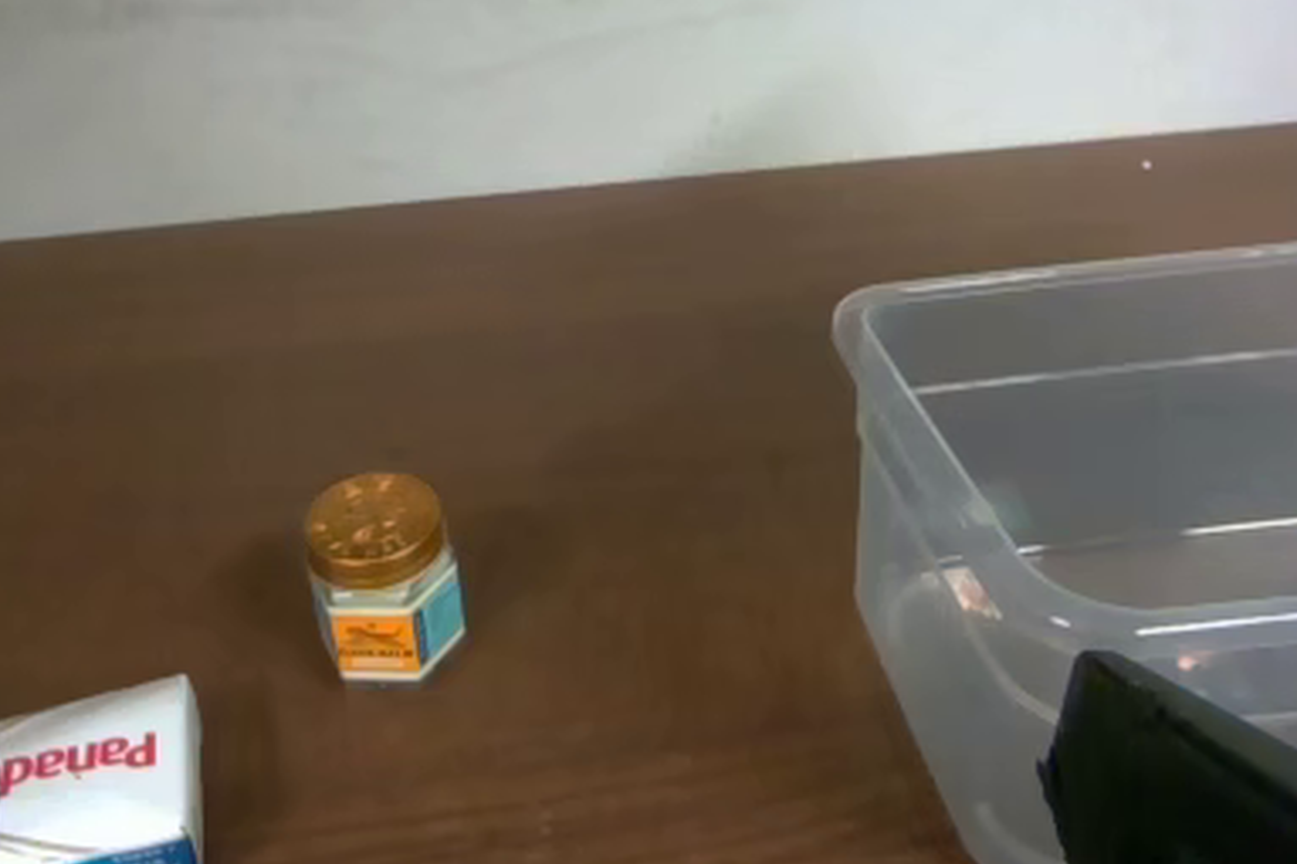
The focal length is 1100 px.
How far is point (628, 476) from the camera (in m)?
0.394
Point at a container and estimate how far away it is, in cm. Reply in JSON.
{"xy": [1241, 462], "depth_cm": 32.5}
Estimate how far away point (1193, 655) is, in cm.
18.7
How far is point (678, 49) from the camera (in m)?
0.593
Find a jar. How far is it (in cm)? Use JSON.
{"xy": [374, 526], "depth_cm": 29.8}
